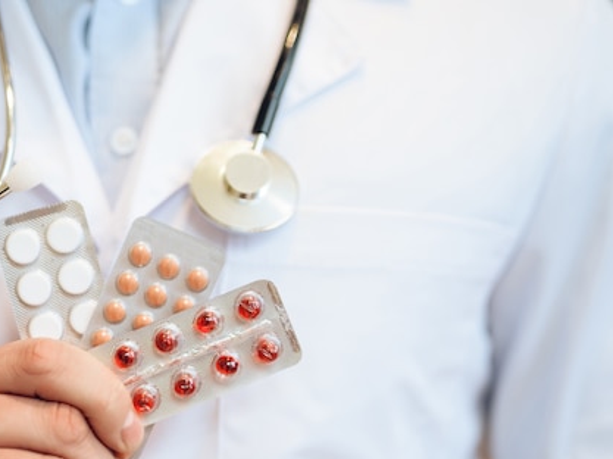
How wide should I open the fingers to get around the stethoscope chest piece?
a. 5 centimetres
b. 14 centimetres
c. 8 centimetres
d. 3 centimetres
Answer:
a
